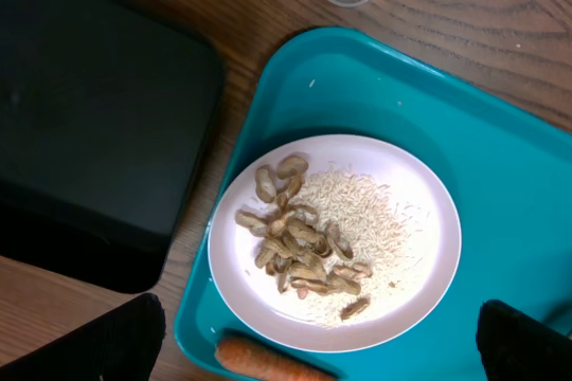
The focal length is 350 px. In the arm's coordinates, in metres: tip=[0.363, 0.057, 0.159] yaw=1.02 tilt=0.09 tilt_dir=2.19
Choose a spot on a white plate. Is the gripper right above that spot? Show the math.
White plate: at (376, 159)
Going straight down, the gripper lands at: (313, 158)
Gap right in the image: about 0.044 m
Gap up in the image: about -0.001 m
Image right, in the arm's axes = (cos(yaw), sin(yaw)) = (cos(1.02), sin(1.02)) = (0.523, 0.852)
Image up, in the arm's axes = (-sin(yaw), cos(yaw)) = (-0.852, 0.523)
Move = gap right * image right + gap up * image up = 0.044 * (0.523, 0.852) + (-0.001) * (-0.852, 0.523) = (0.024, 0.037) m
Goal = tip + move = (0.363, 0.057) + (0.024, 0.037) = (0.387, 0.094) m
Distance to move = sqrt(0.024^2 + 0.037^2) = 0.044 m
Lined up (within 0.02 m)? 0.044 >= 0.02, so no
